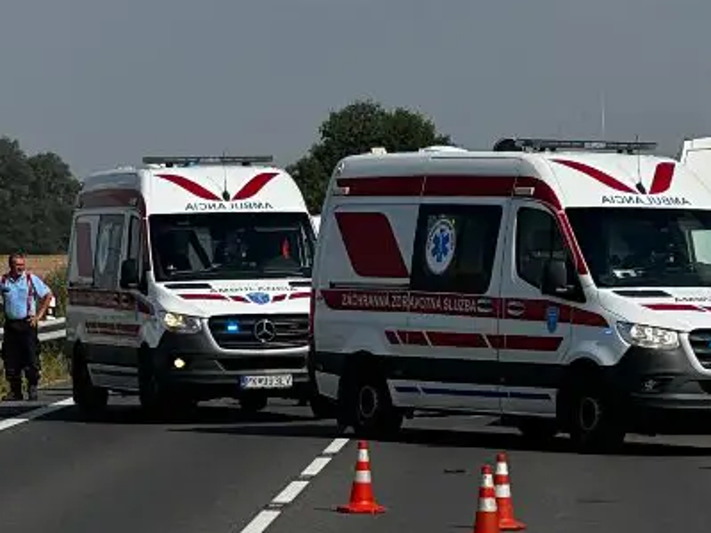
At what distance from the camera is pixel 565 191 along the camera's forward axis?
23.5 m

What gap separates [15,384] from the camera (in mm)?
32317

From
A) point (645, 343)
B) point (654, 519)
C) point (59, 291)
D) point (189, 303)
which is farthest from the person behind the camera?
point (59, 291)

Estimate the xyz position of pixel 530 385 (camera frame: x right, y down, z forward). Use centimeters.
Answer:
(149, 102, 2333)

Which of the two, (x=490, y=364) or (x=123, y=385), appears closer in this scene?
(x=490, y=364)

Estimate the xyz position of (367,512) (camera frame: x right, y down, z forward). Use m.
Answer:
(0.08, 1.54, 17.24)

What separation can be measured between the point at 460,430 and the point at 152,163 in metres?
4.86

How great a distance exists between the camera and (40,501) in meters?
18.4

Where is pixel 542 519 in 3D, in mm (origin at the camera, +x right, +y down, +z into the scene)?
(1144, 1546, 16789)

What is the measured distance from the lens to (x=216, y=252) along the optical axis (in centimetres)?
2838

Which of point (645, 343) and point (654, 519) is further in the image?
point (645, 343)

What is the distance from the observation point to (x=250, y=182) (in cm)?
2876

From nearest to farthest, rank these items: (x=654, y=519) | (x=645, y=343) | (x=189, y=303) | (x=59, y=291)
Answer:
(x=654, y=519), (x=645, y=343), (x=189, y=303), (x=59, y=291)

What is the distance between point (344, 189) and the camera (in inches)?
1010

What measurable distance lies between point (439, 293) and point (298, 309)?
3.87 metres

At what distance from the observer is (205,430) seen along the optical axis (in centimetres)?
2665

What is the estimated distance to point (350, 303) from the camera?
83.6 ft

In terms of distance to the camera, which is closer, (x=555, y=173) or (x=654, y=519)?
(x=654, y=519)

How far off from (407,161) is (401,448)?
2819mm

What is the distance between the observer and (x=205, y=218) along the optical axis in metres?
28.3

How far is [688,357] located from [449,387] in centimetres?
259

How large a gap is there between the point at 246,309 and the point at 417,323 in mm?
3481

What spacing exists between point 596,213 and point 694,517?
22.6 feet
